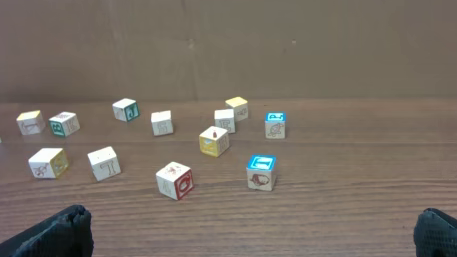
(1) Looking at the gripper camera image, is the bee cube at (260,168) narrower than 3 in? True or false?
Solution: True
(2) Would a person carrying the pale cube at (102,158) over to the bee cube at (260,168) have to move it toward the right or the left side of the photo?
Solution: Right
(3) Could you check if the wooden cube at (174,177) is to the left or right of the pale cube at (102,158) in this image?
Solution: Right
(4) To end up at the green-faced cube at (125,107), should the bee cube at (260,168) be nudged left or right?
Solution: Left
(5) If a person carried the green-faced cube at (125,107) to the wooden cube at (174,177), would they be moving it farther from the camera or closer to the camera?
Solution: Closer
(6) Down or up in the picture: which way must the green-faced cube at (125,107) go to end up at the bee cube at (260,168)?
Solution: Down
